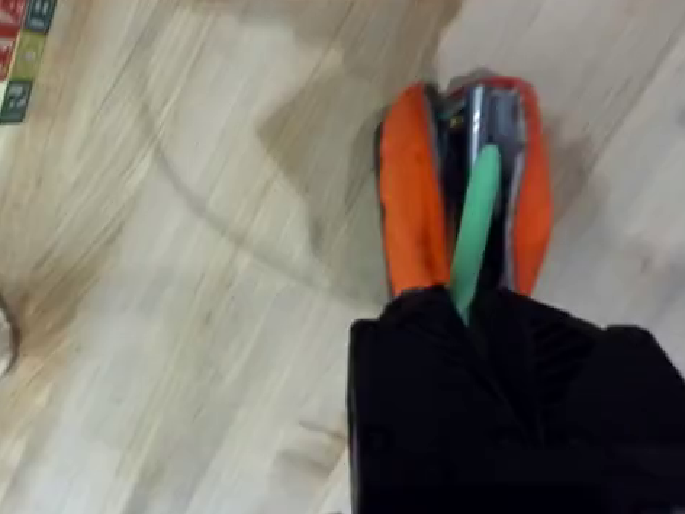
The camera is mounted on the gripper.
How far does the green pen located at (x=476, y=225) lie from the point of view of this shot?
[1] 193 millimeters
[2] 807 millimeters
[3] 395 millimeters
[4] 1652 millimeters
[1]

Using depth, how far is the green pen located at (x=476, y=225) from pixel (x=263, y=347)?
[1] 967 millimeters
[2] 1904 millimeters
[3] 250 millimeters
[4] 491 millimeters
[3]

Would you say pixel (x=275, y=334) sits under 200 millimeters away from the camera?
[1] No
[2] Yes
[1]

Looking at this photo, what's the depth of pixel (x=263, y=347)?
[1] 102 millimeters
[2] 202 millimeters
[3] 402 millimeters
[3]

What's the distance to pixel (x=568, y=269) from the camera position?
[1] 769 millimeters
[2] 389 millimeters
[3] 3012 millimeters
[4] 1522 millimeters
[2]

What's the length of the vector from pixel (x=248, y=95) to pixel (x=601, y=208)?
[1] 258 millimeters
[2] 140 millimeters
[1]

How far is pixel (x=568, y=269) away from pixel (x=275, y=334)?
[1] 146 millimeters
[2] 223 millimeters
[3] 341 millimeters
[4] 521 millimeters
[2]

